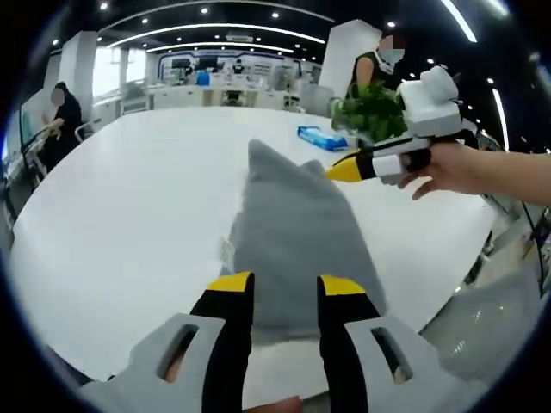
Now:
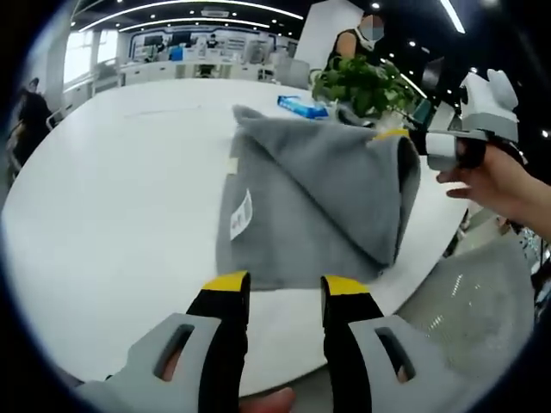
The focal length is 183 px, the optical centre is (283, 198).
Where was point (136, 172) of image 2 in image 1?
[156, 202]
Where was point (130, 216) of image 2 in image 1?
[147, 243]
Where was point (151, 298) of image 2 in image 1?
[158, 315]
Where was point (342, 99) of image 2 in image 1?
[360, 128]
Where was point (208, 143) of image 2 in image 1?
[225, 178]
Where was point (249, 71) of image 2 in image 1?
[274, 98]
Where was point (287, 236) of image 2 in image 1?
[289, 274]
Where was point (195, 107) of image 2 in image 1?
[216, 138]
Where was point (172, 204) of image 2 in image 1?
[185, 236]
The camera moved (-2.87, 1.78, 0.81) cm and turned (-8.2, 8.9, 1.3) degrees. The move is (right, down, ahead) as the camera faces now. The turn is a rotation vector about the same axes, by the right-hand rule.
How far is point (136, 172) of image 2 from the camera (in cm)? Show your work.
Match in image 1: (156, 202)
Lens distortion: too large to triangulate
Depth ~ 20.4 cm
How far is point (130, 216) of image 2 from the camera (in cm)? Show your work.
Match in image 1: (147, 243)
Lens distortion: too large to triangulate
Depth ~ 15.6 cm
